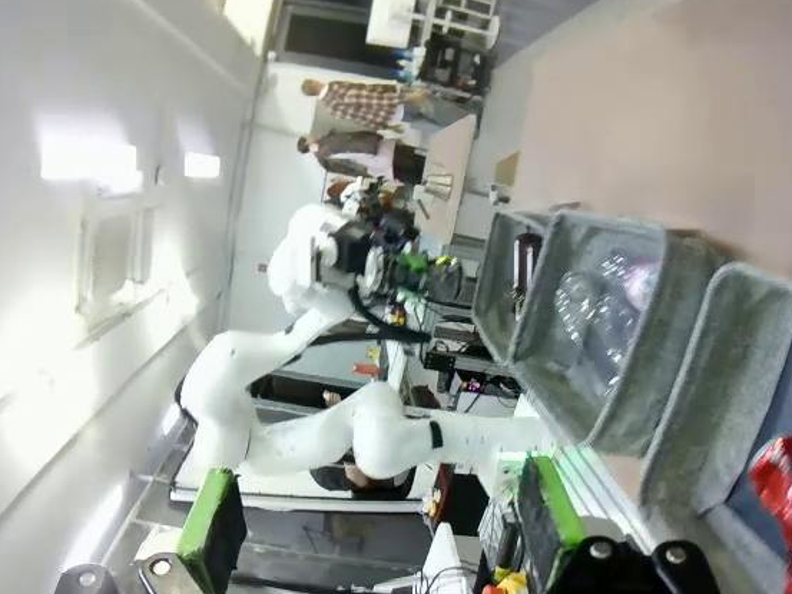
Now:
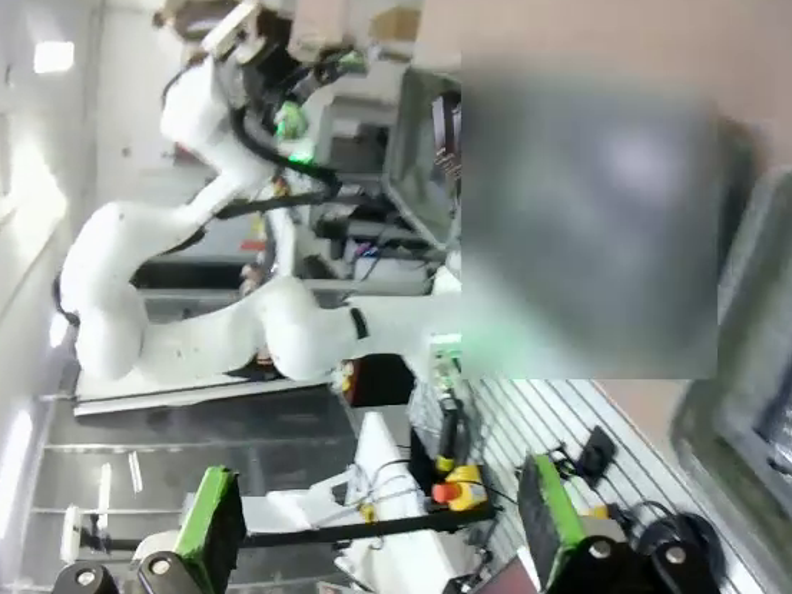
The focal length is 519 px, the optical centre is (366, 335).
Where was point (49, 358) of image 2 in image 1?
[156, 441]
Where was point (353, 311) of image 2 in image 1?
[432, 423]
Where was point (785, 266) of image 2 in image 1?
[744, 358]
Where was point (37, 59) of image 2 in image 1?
[186, 165]
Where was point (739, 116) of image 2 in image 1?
[724, 239]
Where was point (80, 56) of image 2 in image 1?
[228, 166]
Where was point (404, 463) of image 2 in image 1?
[464, 570]
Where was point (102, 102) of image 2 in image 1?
[242, 215]
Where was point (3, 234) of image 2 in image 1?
[134, 319]
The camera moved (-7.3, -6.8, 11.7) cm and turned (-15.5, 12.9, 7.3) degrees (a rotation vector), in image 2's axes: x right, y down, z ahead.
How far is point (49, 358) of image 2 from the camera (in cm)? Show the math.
Same point in image 1: (156, 441)
Lens distortion: too large to triangulate
Estimated depth ~ 375.8 cm
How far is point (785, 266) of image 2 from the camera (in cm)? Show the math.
Same point in image 1: (744, 358)
Lens distortion: too large to triangulate
Estimated depth ~ 27.6 cm
